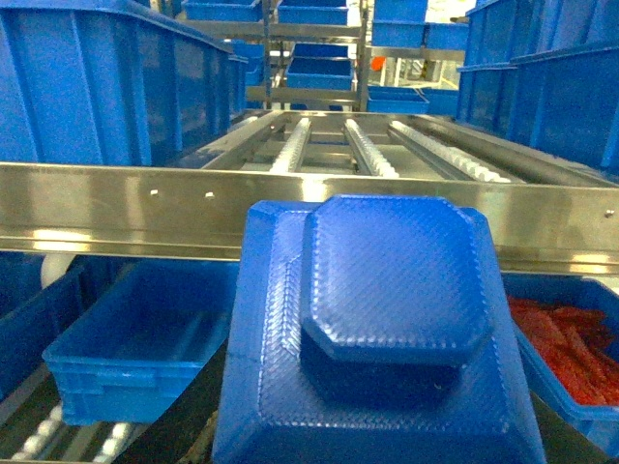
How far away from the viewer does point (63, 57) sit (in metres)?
0.353

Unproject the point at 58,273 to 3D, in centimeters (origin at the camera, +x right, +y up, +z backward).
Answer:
(-65.5, -7.7, -98.0)

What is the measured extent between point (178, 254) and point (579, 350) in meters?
0.918

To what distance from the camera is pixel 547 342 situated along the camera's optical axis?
915 mm

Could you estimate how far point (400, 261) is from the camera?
0.061m

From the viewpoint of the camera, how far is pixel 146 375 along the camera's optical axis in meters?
0.671

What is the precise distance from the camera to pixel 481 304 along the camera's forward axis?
0.059m

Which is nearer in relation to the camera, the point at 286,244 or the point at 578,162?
the point at 286,244

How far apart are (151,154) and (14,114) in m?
0.124

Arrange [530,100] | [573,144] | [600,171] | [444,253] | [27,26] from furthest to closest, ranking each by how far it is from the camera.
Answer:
1. [530,100]
2. [573,144]
3. [600,171]
4. [27,26]
5. [444,253]

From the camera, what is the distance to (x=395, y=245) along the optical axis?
62mm

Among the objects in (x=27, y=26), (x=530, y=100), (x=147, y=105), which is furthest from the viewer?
(x=530, y=100)

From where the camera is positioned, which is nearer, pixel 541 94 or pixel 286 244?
pixel 286 244

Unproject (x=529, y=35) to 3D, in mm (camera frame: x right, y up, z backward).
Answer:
(438, 432, -808)

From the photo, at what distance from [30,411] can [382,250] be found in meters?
0.980

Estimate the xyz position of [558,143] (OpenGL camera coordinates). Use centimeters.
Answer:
(39.0, 16.2, -63.3)

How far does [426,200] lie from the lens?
6.8cm

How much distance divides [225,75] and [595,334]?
106.1cm

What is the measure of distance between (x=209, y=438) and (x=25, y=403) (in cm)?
96.3

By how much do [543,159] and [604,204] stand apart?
180mm

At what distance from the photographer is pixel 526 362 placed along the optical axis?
0.749m

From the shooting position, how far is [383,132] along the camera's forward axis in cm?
125.8

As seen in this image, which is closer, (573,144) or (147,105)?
(147,105)
